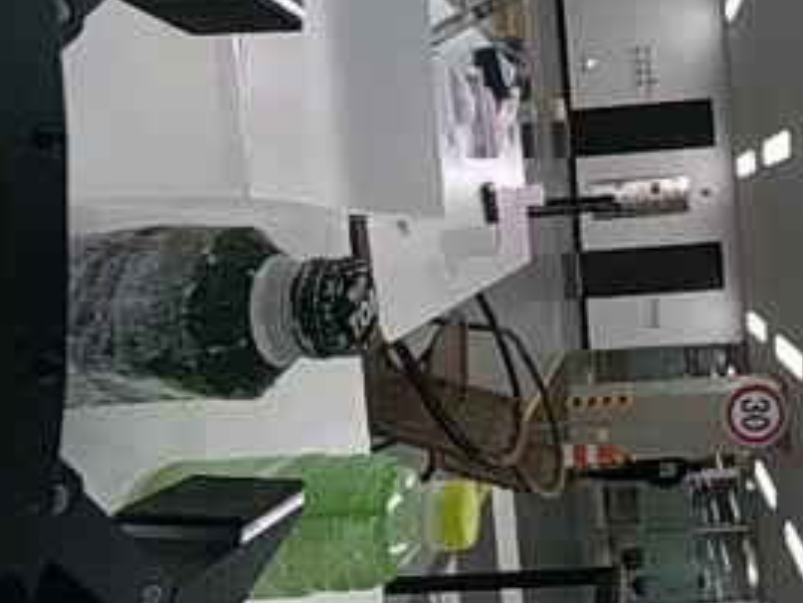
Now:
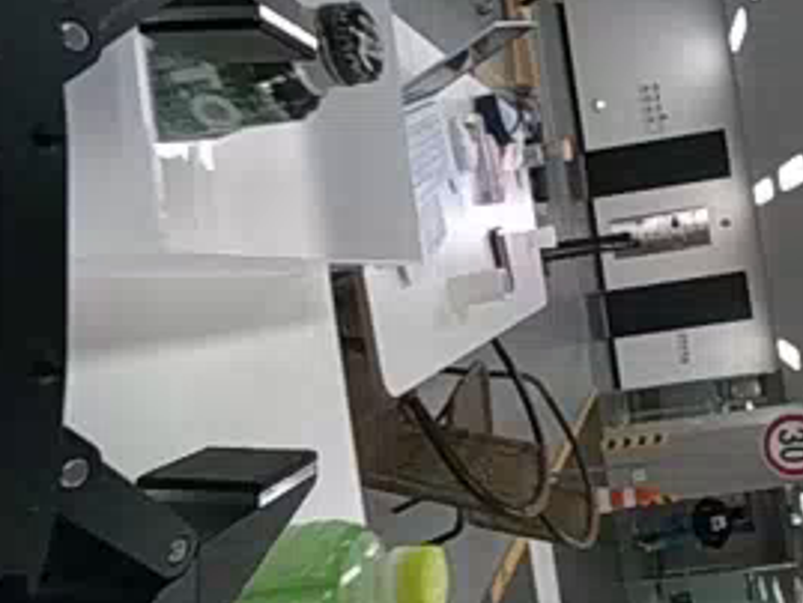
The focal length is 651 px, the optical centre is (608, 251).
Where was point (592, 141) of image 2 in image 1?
[579, 100]
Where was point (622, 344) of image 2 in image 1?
[593, 305]
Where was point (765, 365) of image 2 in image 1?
[732, 335]
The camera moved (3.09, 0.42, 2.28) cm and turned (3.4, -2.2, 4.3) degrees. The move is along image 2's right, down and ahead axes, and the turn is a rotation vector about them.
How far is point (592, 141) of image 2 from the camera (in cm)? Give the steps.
Match in image 1: (579, 100)
Lens distortion: small
Without the rotation = (579, 100) rotated by (-3.4, 2.2, -4.3) degrees = (595, 142)
Parallax in x = 595 - 592 = 3 px, too small to triangulate
Estimated depth: about 722.3 cm
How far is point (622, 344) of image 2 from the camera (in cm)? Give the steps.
Match in image 1: (593, 305)
Lens distortion: small
Without the rotation = (593, 305) rotated by (-3.4, 2.2, -4.3) degrees = (624, 344)
Parallax in x = 624 - 622 = 2 px, too small to triangulate
Estimated depth: about 733.7 cm
